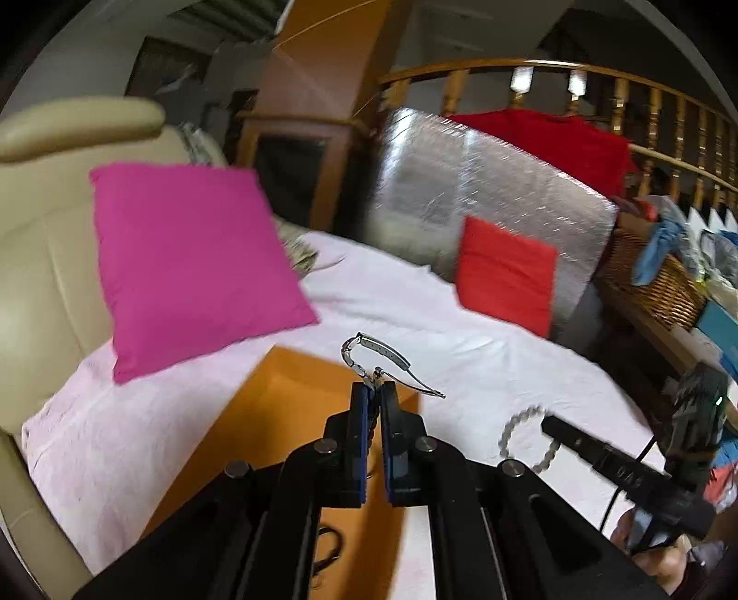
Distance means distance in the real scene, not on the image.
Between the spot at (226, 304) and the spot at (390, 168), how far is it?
roughly 33.5 inches
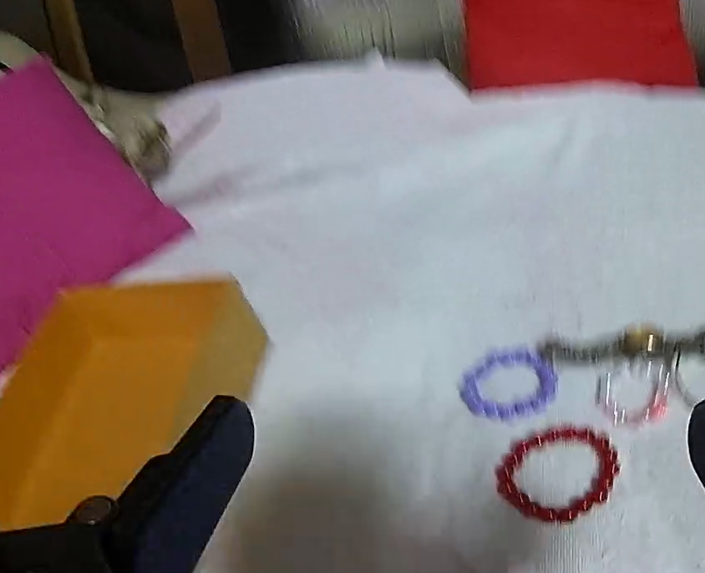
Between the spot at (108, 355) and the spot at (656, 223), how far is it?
roughly 19.6 inches
